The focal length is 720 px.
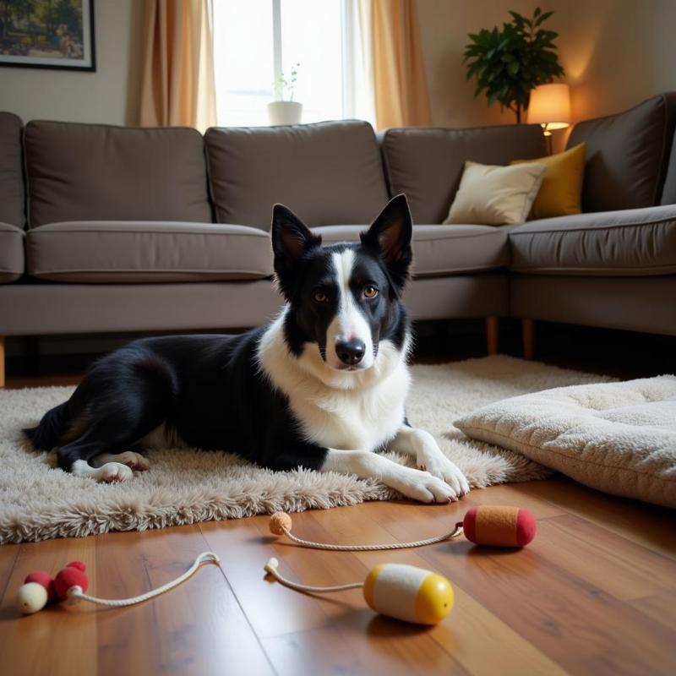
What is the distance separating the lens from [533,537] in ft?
4.61

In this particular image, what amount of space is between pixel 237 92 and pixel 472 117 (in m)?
1.92

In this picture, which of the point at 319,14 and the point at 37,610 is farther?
the point at 319,14

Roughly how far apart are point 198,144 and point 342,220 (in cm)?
99

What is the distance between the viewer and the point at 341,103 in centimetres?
570

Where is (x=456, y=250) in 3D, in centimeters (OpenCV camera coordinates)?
(61, -45, 370)

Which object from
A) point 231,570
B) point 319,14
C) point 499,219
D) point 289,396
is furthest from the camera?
point 319,14

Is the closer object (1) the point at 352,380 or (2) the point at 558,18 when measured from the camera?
(1) the point at 352,380

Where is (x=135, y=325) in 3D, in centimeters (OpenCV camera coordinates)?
(-95, -6, 336)

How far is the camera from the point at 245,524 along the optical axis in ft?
5.14

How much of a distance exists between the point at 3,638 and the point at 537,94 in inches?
209

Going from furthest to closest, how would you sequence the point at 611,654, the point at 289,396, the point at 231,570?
the point at 289,396 → the point at 231,570 → the point at 611,654

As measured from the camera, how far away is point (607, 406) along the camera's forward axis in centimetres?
216

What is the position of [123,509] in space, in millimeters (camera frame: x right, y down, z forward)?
(-460, 369, 1536)

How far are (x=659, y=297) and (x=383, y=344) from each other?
150 cm

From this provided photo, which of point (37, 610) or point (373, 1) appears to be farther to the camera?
point (373, 1)

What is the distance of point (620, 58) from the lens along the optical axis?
201 inches

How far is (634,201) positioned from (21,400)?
3.16 m

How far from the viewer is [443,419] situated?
2.45 metres

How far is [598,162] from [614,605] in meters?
3.47

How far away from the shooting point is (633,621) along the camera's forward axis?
3.49 feet

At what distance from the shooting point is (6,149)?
157 inches

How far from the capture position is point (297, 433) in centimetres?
183
